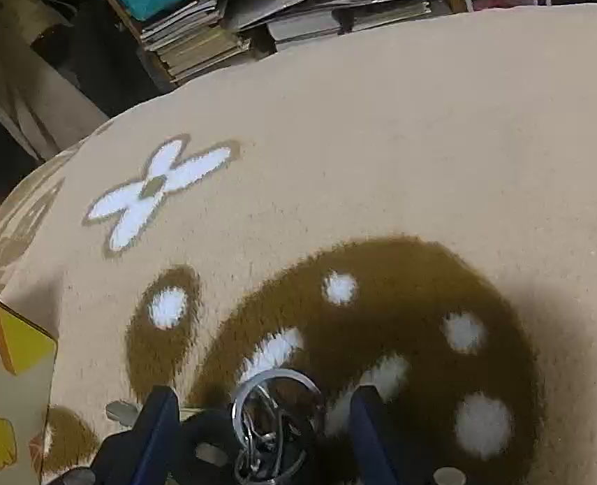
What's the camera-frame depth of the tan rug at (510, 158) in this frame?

15.4 cm

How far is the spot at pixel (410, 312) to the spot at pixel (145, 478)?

9.1 cm

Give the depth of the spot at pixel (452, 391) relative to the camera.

11.1 cm

